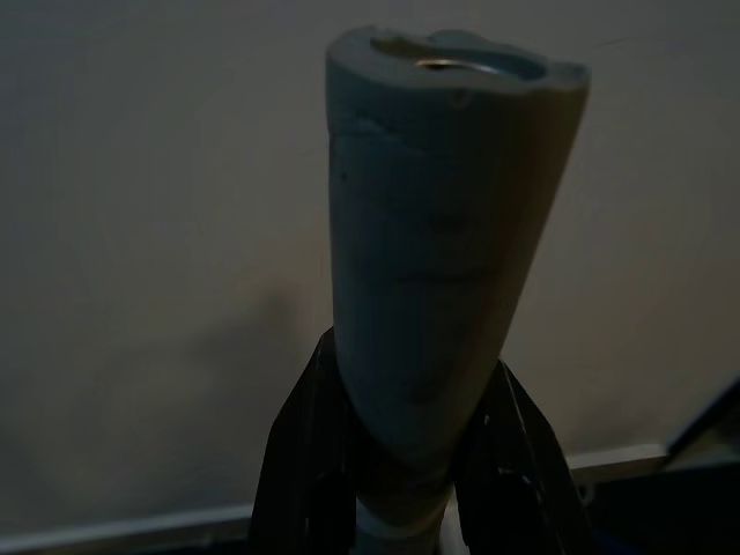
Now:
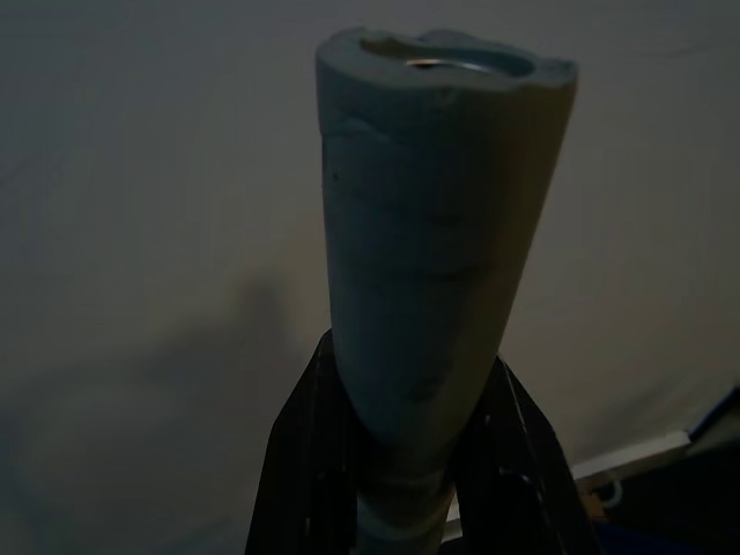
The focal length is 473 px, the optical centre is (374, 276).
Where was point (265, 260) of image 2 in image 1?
[233, 150]
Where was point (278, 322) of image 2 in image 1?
[243, 227]
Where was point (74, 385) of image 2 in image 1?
[19, 263]
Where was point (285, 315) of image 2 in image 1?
[251, 220]
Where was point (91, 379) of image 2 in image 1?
[38, 259]
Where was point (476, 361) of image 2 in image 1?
on the gripper
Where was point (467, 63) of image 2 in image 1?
on the gripper
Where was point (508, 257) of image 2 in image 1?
on the gripper
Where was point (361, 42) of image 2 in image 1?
on the gripper
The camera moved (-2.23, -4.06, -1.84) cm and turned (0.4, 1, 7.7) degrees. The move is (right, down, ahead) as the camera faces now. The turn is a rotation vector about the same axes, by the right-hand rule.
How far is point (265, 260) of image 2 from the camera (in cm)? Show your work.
Match in image 1: (233, 150)
Lens distortion: small
Without the rotation = (233, 150) rotated by (-0.4, -1, -7.7) degrees = (209, 173)
Parallax in y = 173 − 260 = -87 px
Pixels from centre = 173 − 276 = -103 px
Depth = (focal length × move down − pixels from centre × move ahead) / parallax = (473 × (-4.06) − (-103) × (-1.84)) / (-87) = (-1920.38 − 189.52) / (-87) = -2109.9 / (-87) = 24.3 cm
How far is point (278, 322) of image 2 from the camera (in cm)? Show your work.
Match in image 1: (243, 227)
Lens distortion: small
Without the rotation = (243, 227) rotated by (-0.4, -1, -7.7) degrees = (229, 249)
Parallax in y = 249 − 322 = -73 px
Pixels from centre = 249 − 276 = -27 px
Depth = (focal length × move down − pixels from centre × move ahead) / parallax = (473 × (-4.06) − (-27) × (-1.84)) / (-73) = (-1920.38 − 49.68) / (-73) = -1970.06 / (-73) = 27.0 cm
